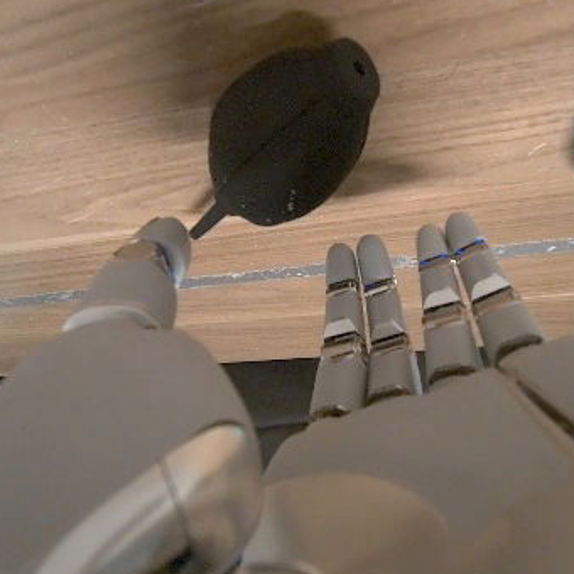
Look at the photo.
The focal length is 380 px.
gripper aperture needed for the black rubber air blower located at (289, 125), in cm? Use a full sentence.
For the black rubber air blower located at (289, 125), the width is 5.6 cm.
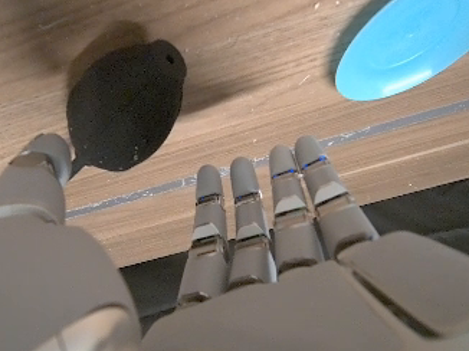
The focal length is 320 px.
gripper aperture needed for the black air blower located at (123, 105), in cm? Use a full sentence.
For the black air blower located at (123, 105), the width is 5.8 cm.
